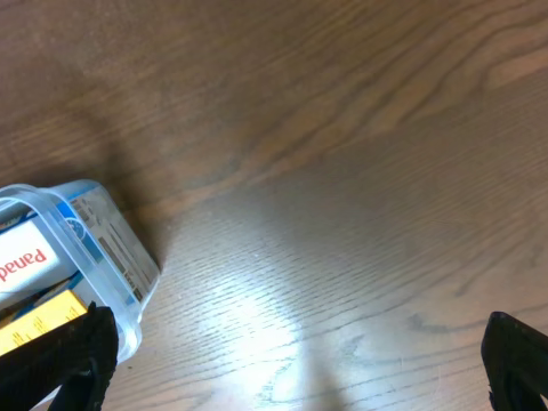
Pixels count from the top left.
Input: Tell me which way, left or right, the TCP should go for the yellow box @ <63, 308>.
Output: The yellow box @ <63, 308>? left.
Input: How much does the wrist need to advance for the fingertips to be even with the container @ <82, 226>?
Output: 14.8 centimeters along the approach axis.
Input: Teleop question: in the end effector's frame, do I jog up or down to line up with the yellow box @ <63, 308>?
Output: Move down.
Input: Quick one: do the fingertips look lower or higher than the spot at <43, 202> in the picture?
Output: In the picture, the fingertips appear lower than the spot at <43, 202>.
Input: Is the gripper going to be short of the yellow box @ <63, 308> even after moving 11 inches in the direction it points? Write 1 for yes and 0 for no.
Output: 0
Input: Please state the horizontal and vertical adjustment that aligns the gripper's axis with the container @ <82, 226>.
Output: The gripper should go 14.8 centimeters left and 4.6 centimeters down.
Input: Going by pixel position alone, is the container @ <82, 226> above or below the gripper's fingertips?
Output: The container @ <82, 226> appears above the gripper's fingertips in the shot.
